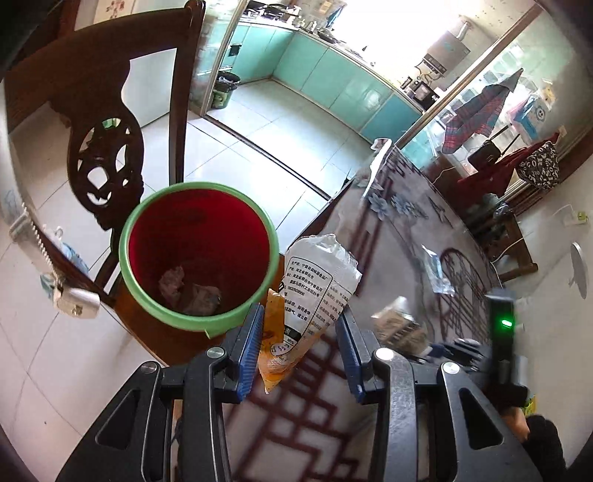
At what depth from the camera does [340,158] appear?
191.8 centimetres

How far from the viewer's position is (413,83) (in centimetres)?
192.8

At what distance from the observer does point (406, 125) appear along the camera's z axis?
1.994 metres

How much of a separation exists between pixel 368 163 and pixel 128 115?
552 millimetres

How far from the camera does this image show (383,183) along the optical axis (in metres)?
0.485

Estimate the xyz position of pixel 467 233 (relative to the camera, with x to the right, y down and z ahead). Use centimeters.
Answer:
(64.9, -6.4, 68.7)

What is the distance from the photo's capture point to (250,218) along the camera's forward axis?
39.4cm

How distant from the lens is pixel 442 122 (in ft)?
2.837

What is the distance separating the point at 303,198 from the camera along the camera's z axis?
1.459 m

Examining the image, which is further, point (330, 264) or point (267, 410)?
point (267, 410)

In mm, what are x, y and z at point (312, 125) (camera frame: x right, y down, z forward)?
(161, -1243, 2027)

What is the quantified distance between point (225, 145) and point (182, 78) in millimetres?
1182

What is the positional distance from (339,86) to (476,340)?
263.2 cm

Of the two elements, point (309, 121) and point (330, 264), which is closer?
point (330, 264)

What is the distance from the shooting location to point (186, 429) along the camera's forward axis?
0.041 meters

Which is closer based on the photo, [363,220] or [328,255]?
[328,255]

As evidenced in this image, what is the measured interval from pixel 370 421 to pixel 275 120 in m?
2.100

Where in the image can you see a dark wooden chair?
(104, 148)
